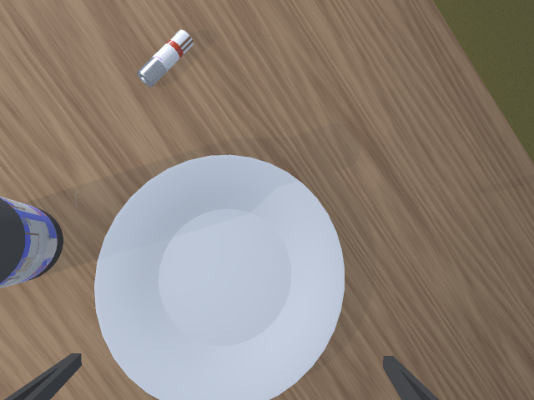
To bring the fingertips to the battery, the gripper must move 6 cm to the left, 15 cm up and 16 cm forward.
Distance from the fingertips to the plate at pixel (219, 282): 15 cm.
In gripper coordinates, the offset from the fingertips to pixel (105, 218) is 10 cm to the left, 3 cm up and 14 cm forward.
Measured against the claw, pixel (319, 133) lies right.
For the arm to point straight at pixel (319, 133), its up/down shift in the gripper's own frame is 10 cm up.
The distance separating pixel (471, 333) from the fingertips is 31 cm.
